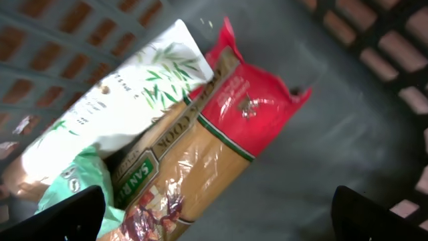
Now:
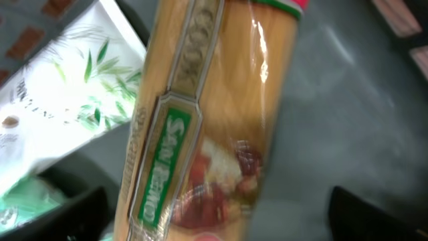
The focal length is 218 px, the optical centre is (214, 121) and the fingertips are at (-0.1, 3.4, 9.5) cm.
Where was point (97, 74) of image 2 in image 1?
[162, 62]
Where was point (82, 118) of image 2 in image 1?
[146, 91]
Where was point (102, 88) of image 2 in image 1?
[162, 68]
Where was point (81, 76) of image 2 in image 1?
[152, 61]
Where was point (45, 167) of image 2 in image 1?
[111, 148]
